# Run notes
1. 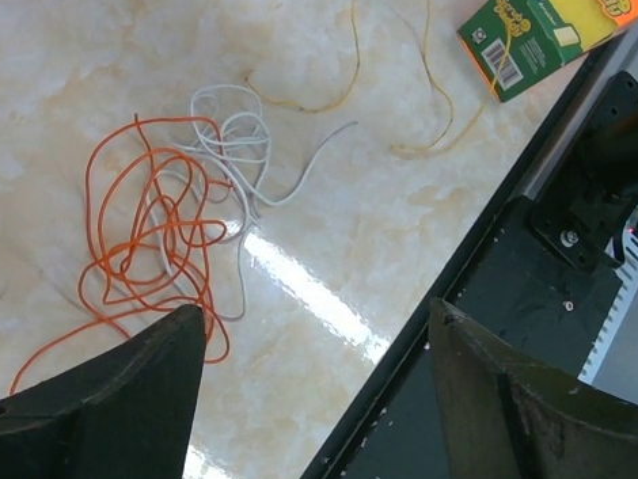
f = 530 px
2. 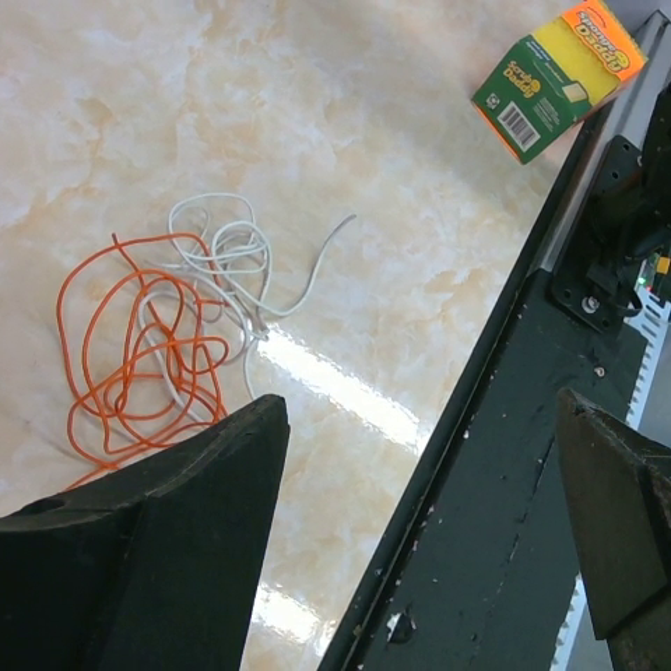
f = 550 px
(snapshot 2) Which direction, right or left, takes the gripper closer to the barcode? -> right
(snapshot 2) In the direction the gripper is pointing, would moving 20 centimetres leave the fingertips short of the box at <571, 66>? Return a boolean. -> true
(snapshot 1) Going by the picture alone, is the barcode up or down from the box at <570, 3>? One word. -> down
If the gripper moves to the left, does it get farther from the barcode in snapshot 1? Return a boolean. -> true
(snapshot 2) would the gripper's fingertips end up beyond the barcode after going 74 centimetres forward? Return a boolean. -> true
